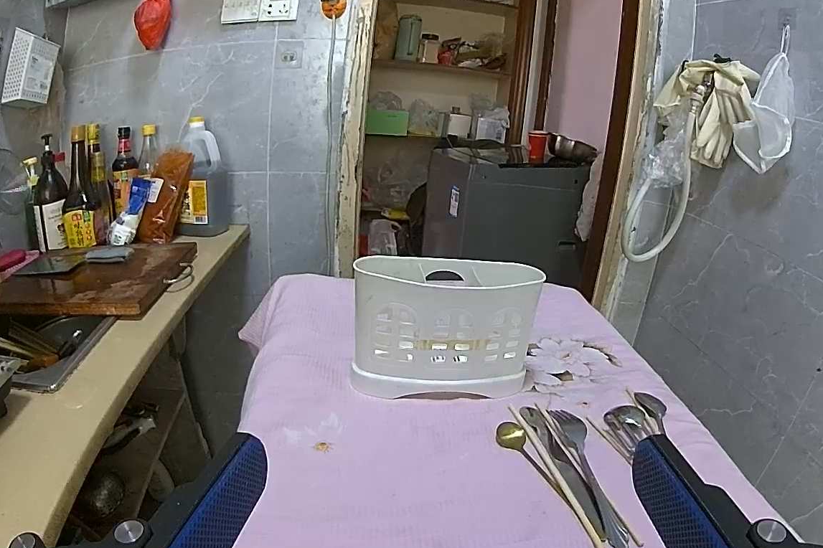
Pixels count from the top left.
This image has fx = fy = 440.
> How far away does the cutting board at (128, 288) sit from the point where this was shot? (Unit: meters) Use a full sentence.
Looking through the camera, the cutting board at (128, 288) is about 0.504 meters away.
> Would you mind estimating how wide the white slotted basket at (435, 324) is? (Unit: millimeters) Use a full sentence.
The width of the white slotted basket at (435, 324) is 176 millimeters.
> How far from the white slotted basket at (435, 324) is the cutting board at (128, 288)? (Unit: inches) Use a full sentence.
The straight-line distance between the cutting board at (128, 288) and the white slotted basket at (435, 324) is 17.9 inches.
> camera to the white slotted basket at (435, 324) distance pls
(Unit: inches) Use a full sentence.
From the viewpoint of this photo, the white slotted basket at (435, 324) is 16.1 inches away.
